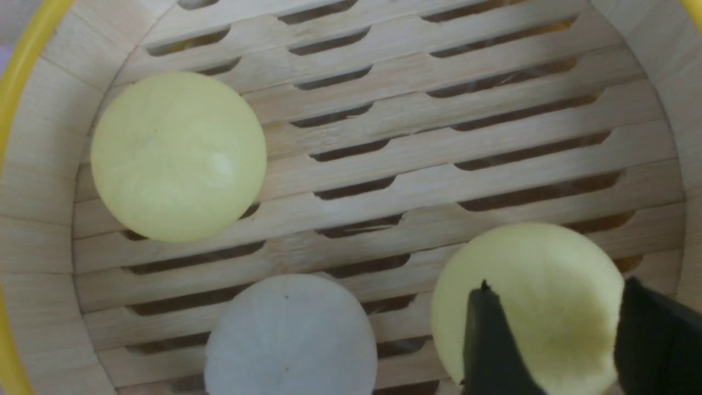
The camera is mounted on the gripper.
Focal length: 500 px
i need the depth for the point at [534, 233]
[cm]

about 13.0 cm

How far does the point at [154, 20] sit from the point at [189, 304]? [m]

about 0.104 m

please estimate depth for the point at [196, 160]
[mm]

about 145 mm

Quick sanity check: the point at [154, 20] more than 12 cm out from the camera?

yes

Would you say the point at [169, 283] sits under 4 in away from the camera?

no

